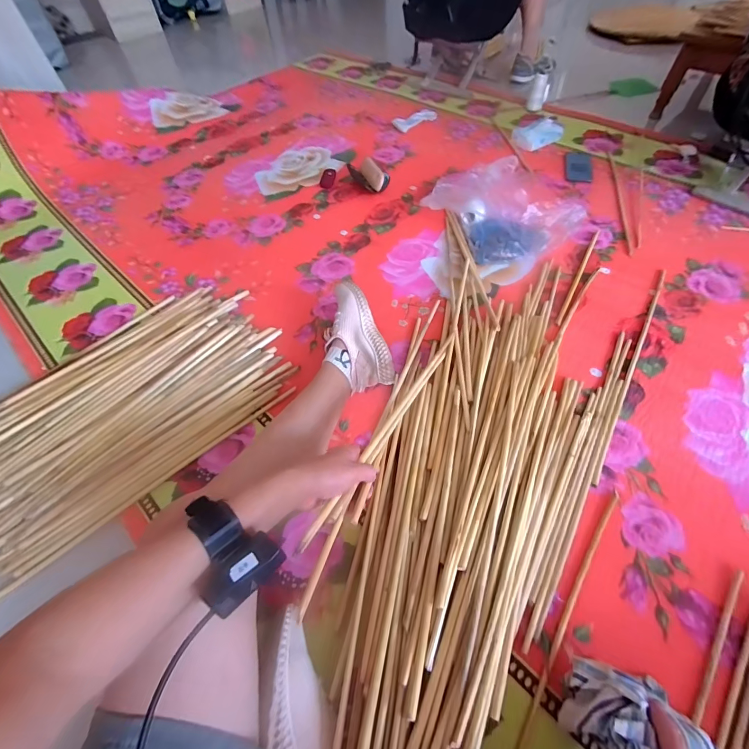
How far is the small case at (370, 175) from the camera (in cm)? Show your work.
Opposite edges: (349, 163), (380, 192)
True size: about 12.9 cm
Size in pixels = sqrt((380 - 349)^2 + (192 - 163)^2) = 42 px
Focal length: about 370 px
Distance from the camera = focal length * true size / size in pixels = 370 * 12.9 / 42 = 113.6 cm
